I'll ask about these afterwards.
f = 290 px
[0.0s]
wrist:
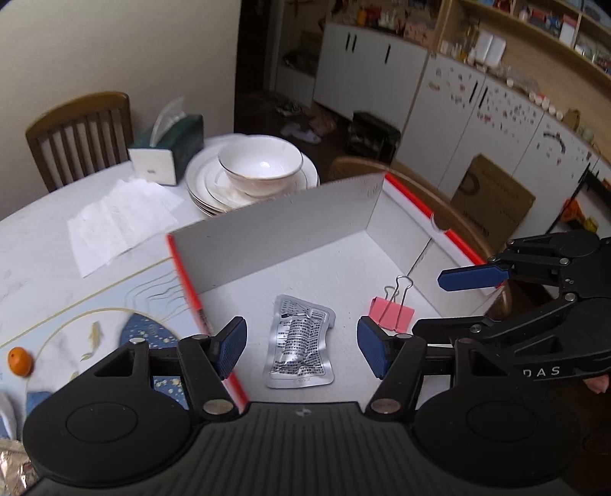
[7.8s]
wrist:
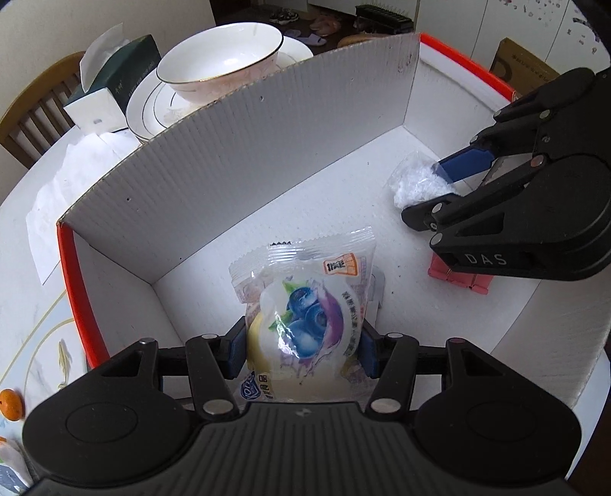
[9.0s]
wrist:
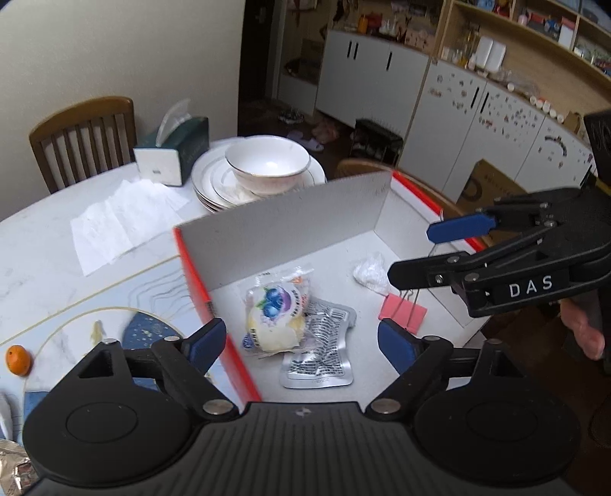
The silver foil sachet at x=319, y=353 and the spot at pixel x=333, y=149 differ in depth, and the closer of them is the silver foil sachet at x=319, y=353.
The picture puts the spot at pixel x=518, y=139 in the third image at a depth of 46.9 inches.
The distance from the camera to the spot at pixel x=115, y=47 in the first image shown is 25.9 inches.
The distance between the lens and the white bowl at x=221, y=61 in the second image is 8.9 inches.
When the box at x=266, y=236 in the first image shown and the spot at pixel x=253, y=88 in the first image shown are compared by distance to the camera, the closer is the box at x=266, y=236 in the first image shown.
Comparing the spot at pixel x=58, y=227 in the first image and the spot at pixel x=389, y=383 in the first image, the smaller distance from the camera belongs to the spot at pixel x=389, y=383 in the first image.
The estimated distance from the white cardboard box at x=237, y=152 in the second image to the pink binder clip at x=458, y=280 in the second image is 6.9 inches.
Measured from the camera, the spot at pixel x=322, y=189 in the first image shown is 12.5 inches away.
